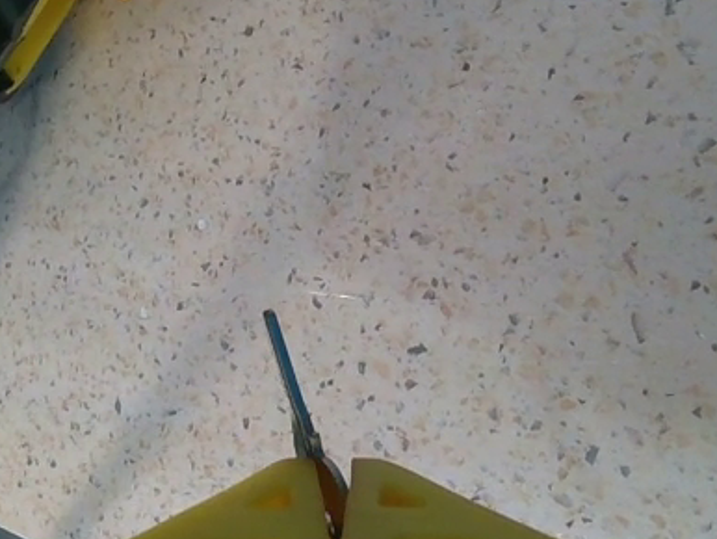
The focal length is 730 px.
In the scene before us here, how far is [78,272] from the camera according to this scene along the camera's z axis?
27.0cm

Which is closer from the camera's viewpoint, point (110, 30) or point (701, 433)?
point (701, 433)

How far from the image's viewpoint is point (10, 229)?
298 millimetres

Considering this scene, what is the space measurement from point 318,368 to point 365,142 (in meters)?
0.065

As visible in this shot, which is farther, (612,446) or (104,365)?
(104,365)

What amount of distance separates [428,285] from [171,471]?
0.378 ft

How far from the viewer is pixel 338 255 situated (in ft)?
0.663

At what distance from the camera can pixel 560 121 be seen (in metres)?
0.166

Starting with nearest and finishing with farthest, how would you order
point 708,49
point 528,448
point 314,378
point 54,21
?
point 708,49, point 528,448, point 314,378, point 54,21

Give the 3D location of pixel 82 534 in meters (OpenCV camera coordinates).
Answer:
(-0.103, 0.098, 0.270)

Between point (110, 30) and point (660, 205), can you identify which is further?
point (110, 30)

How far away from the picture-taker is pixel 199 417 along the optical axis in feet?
0.767

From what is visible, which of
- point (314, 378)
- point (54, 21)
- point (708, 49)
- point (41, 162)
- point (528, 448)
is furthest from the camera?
point (41, 162)

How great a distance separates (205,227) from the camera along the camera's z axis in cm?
23.2

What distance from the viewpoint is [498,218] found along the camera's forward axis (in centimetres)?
17.5

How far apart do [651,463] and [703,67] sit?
8.3 cm

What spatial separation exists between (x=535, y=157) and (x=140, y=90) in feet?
0.485

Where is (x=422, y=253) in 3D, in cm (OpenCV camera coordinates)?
(1.6, -0.4, 18.7)

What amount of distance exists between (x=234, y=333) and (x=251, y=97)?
0.239 ft

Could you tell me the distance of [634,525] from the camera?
0.159 metres

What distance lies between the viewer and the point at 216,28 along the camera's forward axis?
0.750ft

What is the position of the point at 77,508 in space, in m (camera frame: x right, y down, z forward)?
(-0.106, 0.089, 0.272)

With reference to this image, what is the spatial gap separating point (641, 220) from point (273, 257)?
0.104 m
